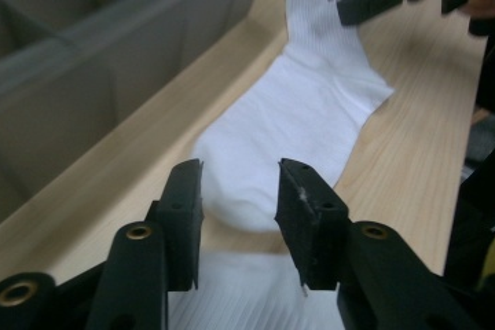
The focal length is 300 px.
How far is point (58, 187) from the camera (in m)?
0.15
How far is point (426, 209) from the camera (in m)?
0.20
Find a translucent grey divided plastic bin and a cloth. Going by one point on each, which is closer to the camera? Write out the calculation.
Translucent grey divided plastic bin: pixel (43, 69), depth ≈ 9.1 cm
Cloth: pixel (296, 120), depth ≈ 20.7 cm
Depths: 9.1 < 20.7
Answer: translucent grey divided plastic bin
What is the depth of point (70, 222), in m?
0.15
